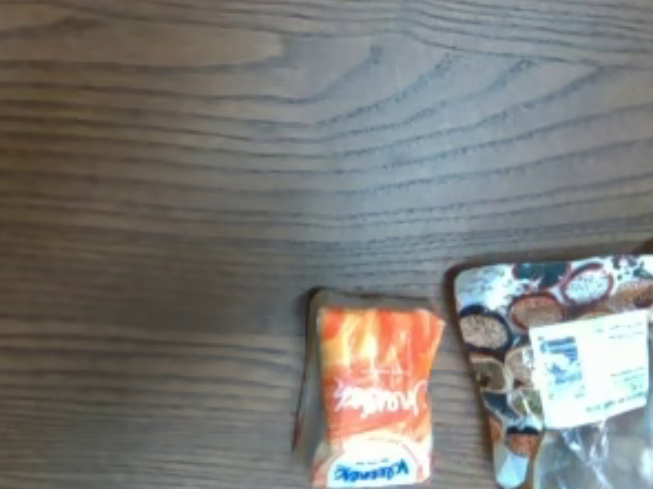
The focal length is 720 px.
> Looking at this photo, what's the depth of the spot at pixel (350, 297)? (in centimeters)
30.5
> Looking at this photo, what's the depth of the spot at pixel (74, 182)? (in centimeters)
28.6
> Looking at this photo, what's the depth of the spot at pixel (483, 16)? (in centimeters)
29.7
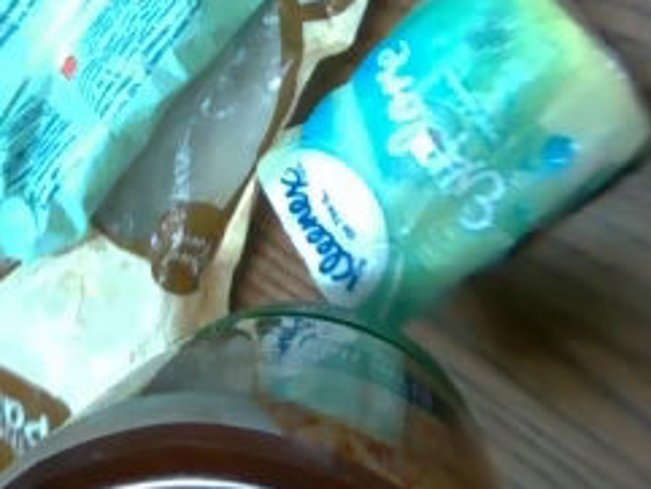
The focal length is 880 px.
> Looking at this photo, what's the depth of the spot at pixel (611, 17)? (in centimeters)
19.4
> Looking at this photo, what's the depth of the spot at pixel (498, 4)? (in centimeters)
17.3
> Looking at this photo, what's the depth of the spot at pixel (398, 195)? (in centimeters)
18.2
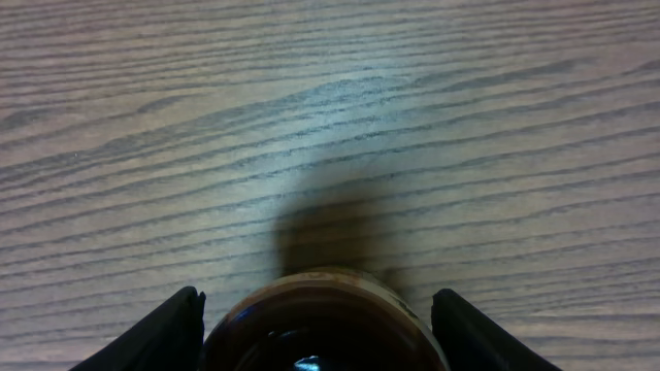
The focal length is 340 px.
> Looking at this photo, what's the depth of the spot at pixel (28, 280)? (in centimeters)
16.9
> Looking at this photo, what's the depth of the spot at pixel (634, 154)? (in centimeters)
15.4
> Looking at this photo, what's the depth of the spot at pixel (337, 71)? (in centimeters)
15.9
